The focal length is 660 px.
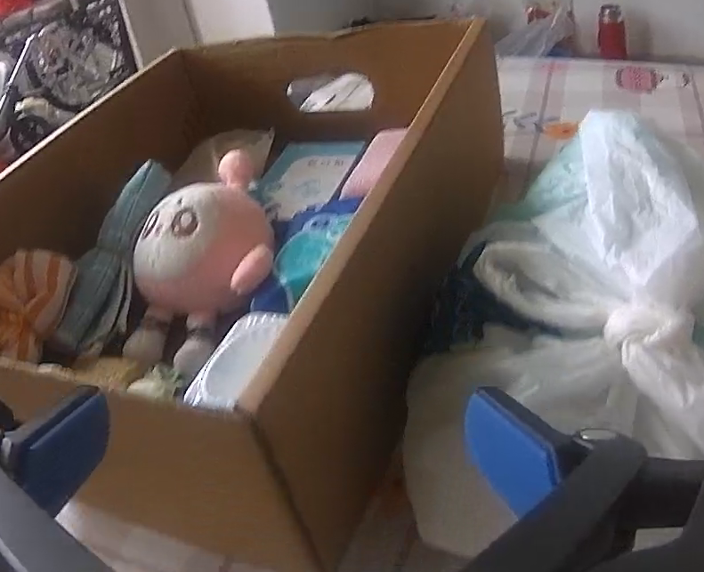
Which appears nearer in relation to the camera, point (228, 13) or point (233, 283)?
point (233, 283)

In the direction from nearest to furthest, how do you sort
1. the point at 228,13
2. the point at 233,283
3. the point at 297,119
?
the point at 233,283
the point at 297,119
the point at 228,13

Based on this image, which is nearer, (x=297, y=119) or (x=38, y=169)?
(x=38, y=169)

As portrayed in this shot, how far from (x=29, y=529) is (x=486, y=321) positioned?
0.714 feet

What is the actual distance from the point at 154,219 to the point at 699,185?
299mm

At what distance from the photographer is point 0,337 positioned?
14.71 inches

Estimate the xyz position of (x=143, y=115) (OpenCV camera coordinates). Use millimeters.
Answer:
(-171, -141, 518)

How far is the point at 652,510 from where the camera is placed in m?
0.080

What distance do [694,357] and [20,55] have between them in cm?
197.5

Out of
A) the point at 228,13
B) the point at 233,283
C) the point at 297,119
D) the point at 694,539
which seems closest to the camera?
the point at 694,539

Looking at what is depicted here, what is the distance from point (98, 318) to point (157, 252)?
6.8 centimetres

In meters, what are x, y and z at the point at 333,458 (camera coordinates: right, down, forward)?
(-0.006, 0.066, 0.247)

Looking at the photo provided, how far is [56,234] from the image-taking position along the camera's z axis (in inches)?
17.34

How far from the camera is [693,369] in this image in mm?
201

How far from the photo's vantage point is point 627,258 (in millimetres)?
229

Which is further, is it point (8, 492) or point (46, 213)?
point (46, 213)

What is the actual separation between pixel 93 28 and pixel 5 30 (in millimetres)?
327

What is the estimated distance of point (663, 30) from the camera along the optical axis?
5.530 feet

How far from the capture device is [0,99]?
1.652 meters

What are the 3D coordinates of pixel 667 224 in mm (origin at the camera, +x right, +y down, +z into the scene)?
(120, -21, 231)

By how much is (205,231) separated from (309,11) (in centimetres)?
153.4

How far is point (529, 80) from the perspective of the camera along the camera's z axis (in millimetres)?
676

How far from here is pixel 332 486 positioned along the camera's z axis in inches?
9.84
